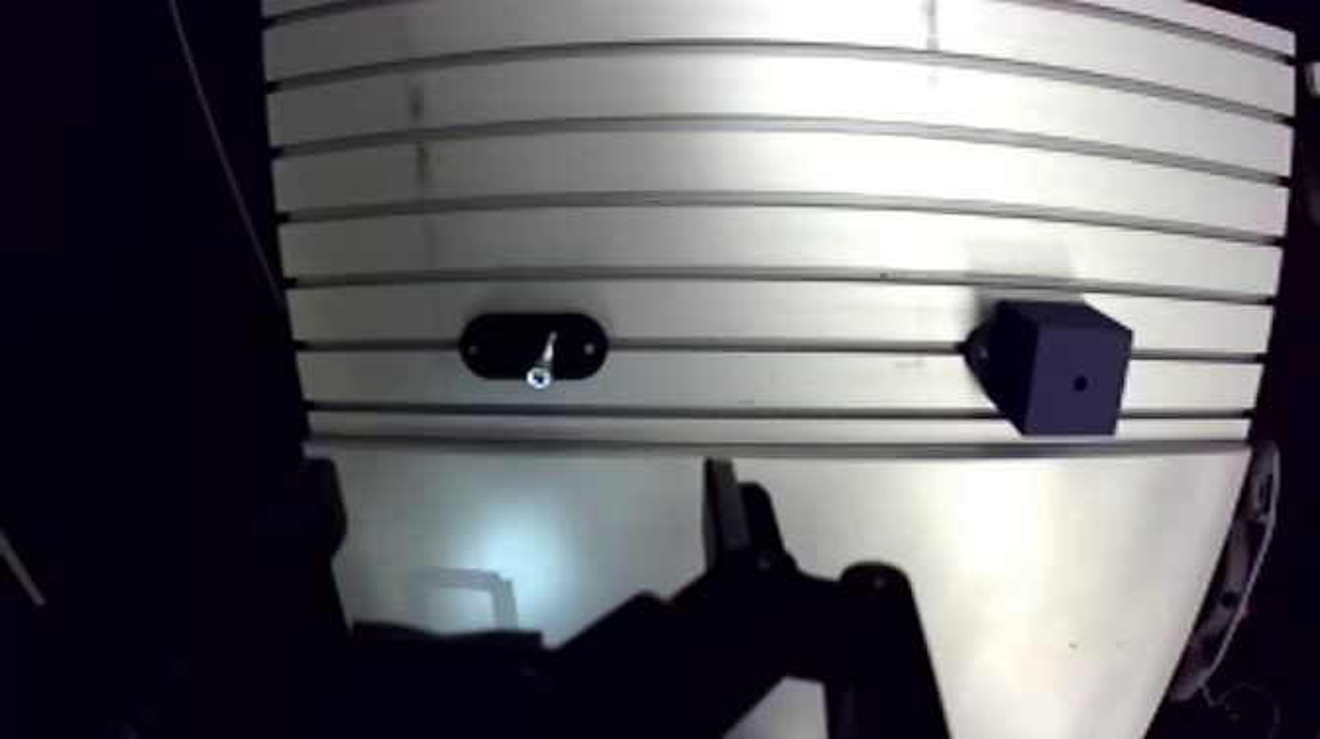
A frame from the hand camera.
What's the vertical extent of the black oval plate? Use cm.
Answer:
1.5
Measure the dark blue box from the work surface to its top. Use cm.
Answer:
6.7
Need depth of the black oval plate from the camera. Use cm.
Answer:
51.0
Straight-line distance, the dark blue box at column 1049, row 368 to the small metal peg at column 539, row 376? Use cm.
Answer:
32.6
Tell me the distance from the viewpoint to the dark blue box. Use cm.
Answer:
43.0
